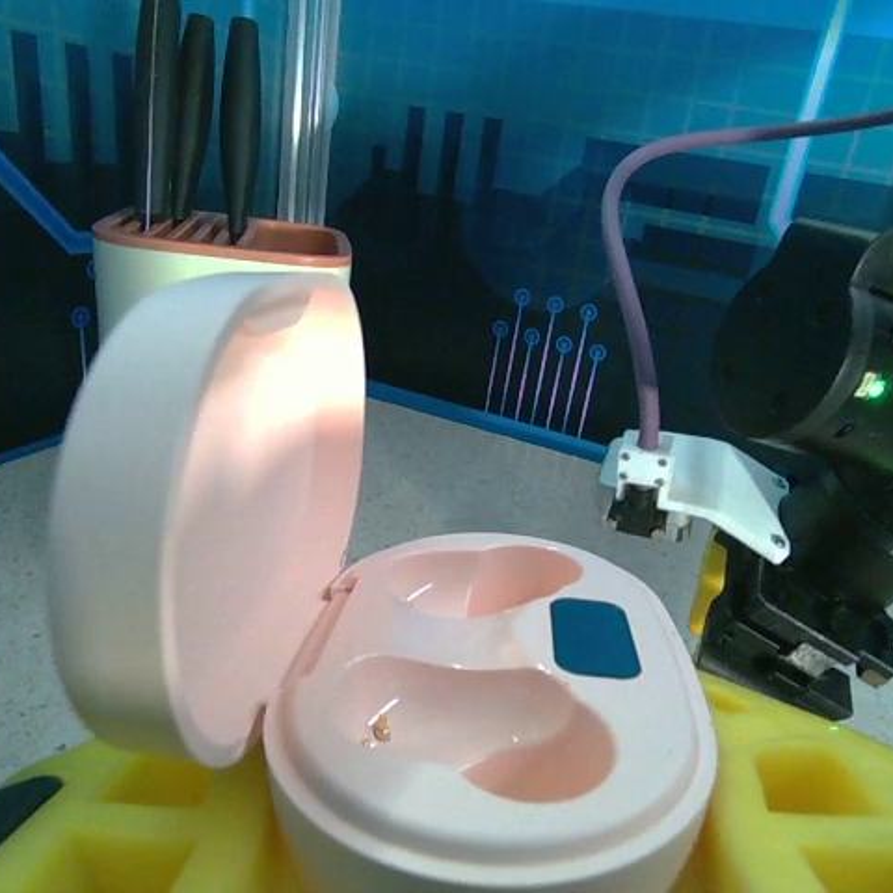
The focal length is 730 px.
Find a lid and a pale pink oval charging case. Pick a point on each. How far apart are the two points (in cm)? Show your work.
Lid: at (170, 652), depth ≈ 4.6 cm
Pale pink oval charging case: at (475, 707), depth ≈ 6.3 cm
Difference in the image plane ≈ 2.2 cm
Depth difference = 6.3 - 4.6 = 1.7 cm
Distance = sqrt(difference in the image plane^2 + depth difference^2) = sqrt(2.2^2 + 1.7^2) = 2.8 cm
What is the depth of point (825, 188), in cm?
64.2
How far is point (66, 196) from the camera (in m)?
0.57
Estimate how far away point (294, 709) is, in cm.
6.0
